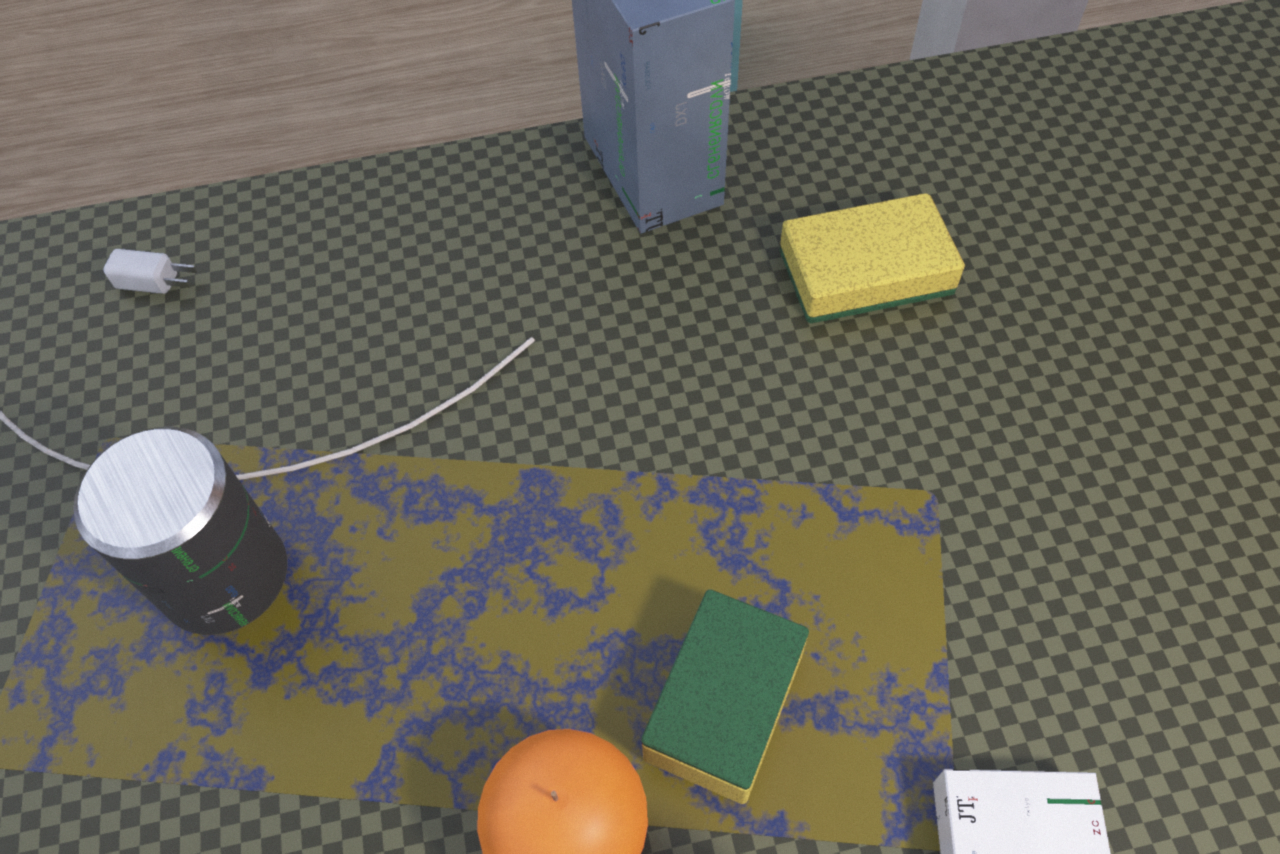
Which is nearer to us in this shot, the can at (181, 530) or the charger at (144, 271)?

It looks like the can is nearer.

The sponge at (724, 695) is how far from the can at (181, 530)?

The distance is about 0.277 m.

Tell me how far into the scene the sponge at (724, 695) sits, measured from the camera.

I'd say 0.548 m.

